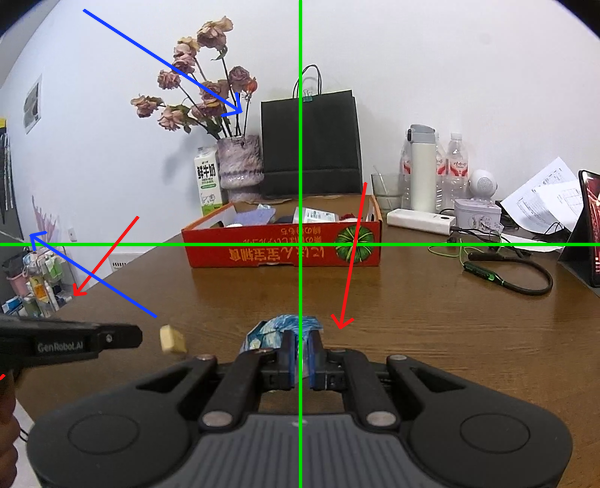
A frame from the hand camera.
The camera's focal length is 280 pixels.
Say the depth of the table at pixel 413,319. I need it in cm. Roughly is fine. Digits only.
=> 28
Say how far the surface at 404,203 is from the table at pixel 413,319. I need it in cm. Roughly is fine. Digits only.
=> 46
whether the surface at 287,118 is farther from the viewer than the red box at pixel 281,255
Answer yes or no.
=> Yes.
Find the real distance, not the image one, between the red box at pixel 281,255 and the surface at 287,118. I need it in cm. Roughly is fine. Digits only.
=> 42
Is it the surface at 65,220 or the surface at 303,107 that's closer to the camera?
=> surface at 303,107
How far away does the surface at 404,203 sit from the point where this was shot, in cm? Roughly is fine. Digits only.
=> 66
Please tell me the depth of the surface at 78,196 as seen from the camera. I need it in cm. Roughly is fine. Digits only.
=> 110
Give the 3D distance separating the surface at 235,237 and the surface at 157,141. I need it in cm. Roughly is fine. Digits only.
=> 76
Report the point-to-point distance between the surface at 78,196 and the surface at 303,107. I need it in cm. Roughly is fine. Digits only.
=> 130
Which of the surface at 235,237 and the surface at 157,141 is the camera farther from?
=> surface at 157,141
